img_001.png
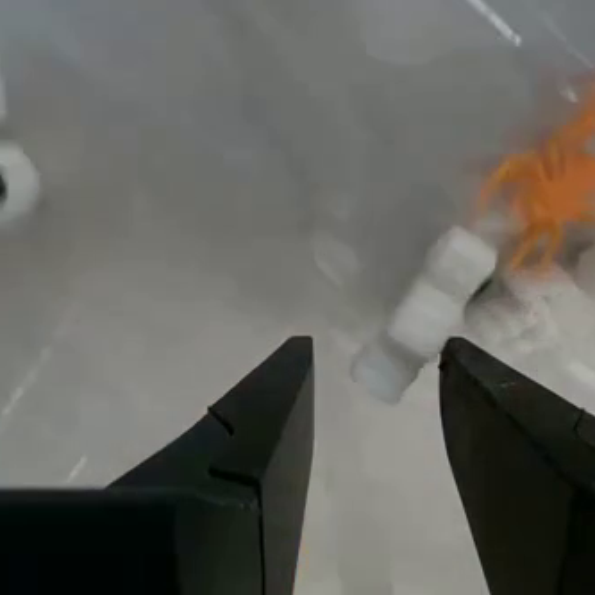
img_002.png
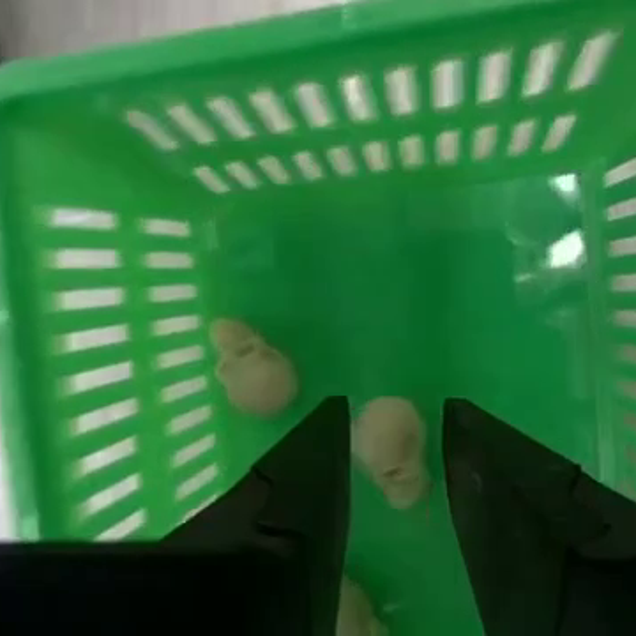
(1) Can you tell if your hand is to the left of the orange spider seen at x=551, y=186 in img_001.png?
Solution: Yes.
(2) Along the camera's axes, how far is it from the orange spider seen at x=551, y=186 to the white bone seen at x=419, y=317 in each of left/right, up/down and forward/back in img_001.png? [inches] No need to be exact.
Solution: Left 1 in, down 1 in and back 0 in.
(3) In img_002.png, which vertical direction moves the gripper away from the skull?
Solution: Up.
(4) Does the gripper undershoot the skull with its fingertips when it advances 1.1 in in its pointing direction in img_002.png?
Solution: No.
